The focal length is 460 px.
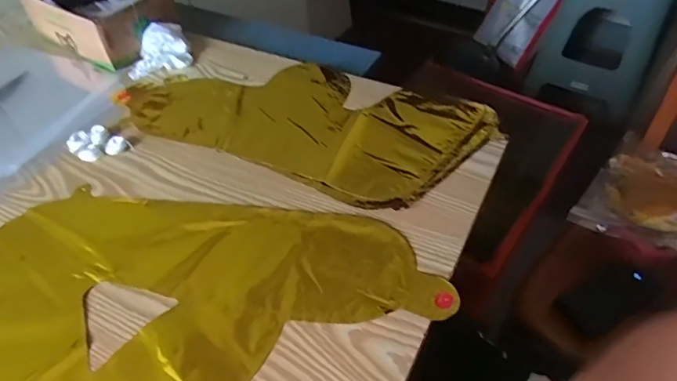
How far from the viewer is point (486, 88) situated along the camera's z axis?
1028 millimetres

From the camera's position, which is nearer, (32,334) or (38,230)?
(32,334)

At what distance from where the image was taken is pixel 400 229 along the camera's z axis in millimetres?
417

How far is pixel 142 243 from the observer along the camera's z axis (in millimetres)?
415

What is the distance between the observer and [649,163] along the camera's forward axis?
0.855 metres

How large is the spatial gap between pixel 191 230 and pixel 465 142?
29.4 cm

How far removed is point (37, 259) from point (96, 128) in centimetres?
17.0

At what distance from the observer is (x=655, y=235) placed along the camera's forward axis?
725 millimetres

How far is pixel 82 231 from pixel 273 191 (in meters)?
0.180

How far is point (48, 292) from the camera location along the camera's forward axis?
1.264ft

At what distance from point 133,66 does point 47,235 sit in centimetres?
28.4

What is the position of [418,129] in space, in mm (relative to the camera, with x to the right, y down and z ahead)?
(89, -67, 508)

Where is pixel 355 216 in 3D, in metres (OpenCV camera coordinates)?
(0.016, 0.024, 0.428)

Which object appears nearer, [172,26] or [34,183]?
[34,183]

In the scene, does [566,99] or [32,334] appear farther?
[566,99]

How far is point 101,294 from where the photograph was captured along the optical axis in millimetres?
382

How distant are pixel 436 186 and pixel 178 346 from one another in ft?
0.876

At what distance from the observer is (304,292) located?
0.373m

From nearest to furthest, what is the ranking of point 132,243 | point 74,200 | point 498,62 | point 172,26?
point 132,243 → point 74,200 → point 172,26 → point 498,62

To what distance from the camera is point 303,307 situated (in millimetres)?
364

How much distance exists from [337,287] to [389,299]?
0.044 m

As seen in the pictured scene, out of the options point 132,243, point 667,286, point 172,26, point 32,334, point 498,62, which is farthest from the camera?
point 498,62

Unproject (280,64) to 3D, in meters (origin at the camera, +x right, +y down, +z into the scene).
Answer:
(-0.079, -0.170, 0.622)
